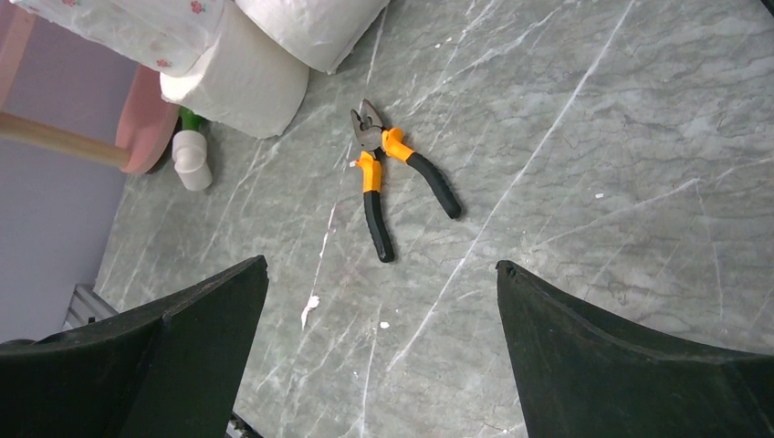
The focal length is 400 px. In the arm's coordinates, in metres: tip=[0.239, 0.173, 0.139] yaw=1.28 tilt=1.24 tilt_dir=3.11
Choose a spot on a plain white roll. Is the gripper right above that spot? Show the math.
Plain white roll: at (243, 86)
Spot straight below the gripper: (509, 293)
Error right in the image: about -0.208 m
Error up in the image: about 0.195 m
Image right, in the arm's axes = (cos(yaw), sin(yaw)) = (cos(1.28), sin(1.28)) = (0.287, 0.958)
Image up, in the arm's axes = (-sin(yaw), cos(yaw)) = (-0.958, 0.287)
Move = error right * image right + error up * image up = -0.208 * (0.287, 0.958) + 0.195 * (-0.958, 0.287) = (-0.247, -0.143) m
New position = tip + move = (0.239, 0.173) + (-0.247, -0.143) = (-0.008, 0.030) m
Distance to move = sqrt((-0.247)^2 + (-0.143)^2) = 0.285 m
Lined up (within 0.02 m)? 0.285 >= 0.02, so no
